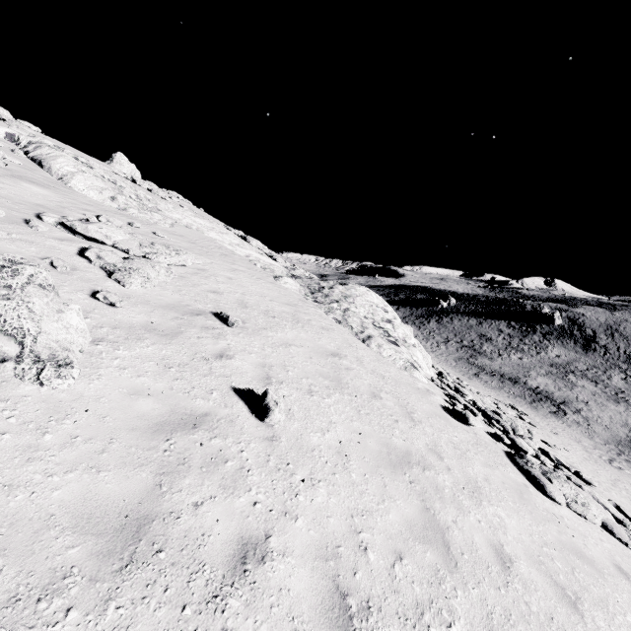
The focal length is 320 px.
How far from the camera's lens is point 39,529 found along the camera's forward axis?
2801mm

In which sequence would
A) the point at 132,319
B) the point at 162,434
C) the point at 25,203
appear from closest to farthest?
the point at 162,434
the point at 132,319
the point at 25,203

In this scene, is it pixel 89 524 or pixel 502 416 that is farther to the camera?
pixel 502 416

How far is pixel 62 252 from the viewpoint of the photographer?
26.7 ft

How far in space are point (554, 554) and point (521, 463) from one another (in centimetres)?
402

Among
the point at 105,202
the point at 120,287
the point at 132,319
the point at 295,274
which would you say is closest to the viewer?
the point at 132,319

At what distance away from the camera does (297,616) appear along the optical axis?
3.04 m

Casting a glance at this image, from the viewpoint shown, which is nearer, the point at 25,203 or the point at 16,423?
the point at 16,423

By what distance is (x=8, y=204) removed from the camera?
369 inches

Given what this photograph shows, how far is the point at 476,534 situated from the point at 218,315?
24.7 ft

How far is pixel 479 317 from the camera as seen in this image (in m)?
70.8

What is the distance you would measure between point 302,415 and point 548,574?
16.0 ft

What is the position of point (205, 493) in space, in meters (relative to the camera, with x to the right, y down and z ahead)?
(-1.33, 2.15, 3.81)

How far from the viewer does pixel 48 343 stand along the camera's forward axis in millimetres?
4695

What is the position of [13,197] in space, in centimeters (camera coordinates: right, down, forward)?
(-956, -373, 998)

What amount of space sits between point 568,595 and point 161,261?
1224cm

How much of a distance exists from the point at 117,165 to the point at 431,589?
43.8m

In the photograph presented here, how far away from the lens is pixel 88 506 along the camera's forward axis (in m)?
3.13

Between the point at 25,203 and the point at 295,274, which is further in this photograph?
the point at 295,274

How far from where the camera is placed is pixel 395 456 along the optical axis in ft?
20.9

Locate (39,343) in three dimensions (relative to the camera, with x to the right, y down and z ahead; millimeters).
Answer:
(-4009, 409, 4590)

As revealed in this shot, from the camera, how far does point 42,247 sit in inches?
311

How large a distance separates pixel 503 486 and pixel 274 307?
8.75m
